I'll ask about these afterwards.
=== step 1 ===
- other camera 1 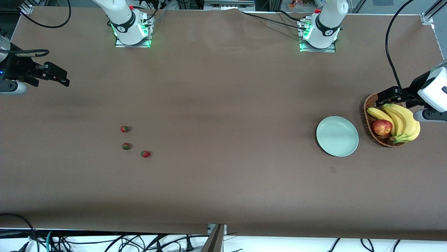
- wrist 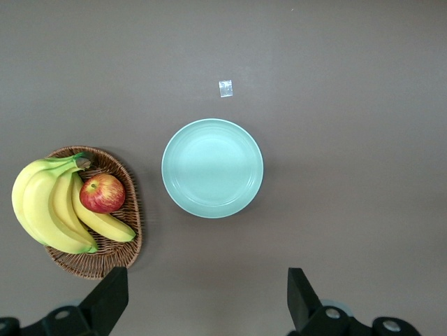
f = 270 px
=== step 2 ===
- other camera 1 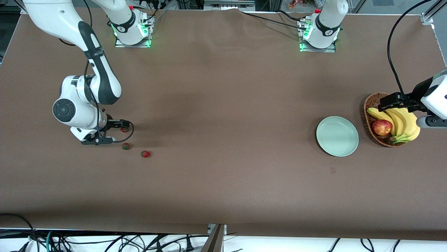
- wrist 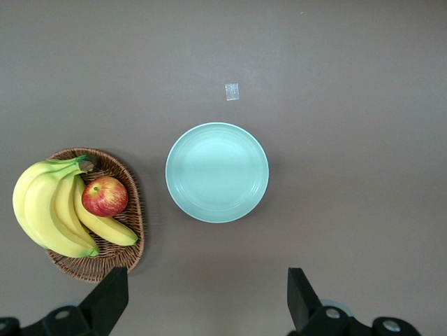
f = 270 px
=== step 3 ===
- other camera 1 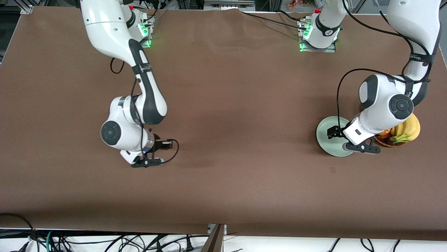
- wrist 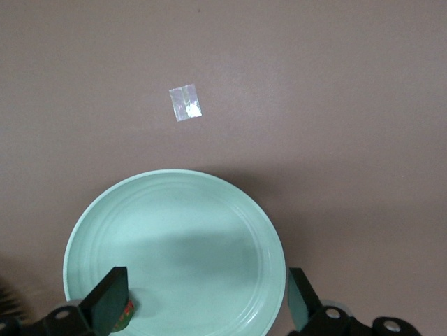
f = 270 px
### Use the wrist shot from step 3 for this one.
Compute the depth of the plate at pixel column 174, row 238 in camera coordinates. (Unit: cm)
~25.8 cm

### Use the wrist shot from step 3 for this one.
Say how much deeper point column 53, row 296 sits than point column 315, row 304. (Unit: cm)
~15.3 cm

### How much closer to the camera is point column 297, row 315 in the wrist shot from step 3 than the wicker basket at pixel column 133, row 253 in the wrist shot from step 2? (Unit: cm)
42.6 cm

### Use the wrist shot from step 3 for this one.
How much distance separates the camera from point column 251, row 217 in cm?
~24.7 cm

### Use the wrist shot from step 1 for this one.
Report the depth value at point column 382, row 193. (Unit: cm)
~56.2 cm

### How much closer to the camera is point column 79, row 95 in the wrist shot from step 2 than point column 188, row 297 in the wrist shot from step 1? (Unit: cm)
9.6 cm

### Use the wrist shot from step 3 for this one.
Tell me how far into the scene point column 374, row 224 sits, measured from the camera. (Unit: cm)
~26.5 cm

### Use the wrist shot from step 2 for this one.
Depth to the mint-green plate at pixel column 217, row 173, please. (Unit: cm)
~53.9 cm

